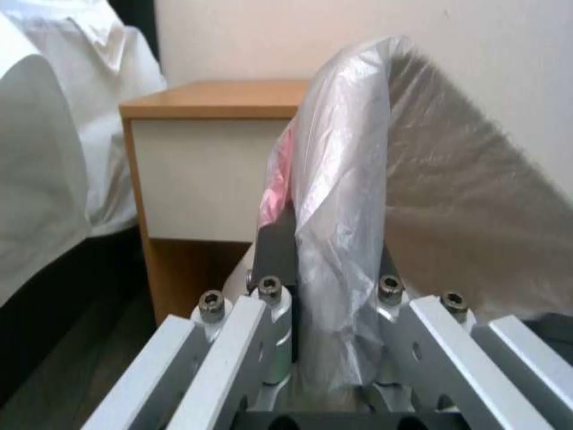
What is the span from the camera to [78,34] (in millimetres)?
464

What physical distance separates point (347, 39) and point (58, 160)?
59.6 centimetres

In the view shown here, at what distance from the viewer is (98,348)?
0.657m

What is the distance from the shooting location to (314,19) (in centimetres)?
67.3

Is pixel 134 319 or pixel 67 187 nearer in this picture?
pixel 67 187

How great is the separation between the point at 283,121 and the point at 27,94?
0.269 meters

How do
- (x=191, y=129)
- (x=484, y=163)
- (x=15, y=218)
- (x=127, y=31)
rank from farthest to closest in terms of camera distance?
1. (x=127, y=31)
2. (x=191, y=129)
3. (x=15, y=218)
4. (x=484, y=163)

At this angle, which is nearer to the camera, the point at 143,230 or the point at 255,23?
the point at 143,230

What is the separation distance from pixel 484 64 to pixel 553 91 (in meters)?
0.162

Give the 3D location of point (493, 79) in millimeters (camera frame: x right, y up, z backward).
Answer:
(471, 234, -669)

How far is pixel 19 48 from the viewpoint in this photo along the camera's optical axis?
0.536 ft

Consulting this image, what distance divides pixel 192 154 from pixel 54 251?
19.0 centimetres

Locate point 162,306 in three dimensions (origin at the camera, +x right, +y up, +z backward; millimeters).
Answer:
(-232, -126, -543)

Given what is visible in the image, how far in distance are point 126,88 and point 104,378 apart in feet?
1.503

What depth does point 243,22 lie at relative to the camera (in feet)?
2.269

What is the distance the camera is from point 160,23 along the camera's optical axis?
712mm

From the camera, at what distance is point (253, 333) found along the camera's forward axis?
7.7 cm

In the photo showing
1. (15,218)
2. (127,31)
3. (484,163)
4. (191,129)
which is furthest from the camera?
(127,31)

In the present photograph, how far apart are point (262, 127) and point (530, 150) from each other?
2.253 ft

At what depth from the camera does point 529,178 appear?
0.146 metres

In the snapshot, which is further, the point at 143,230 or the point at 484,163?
the point at 143,230

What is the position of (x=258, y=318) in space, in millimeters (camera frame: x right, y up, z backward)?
(-8, -21, -82)

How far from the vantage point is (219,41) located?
0.710 metres
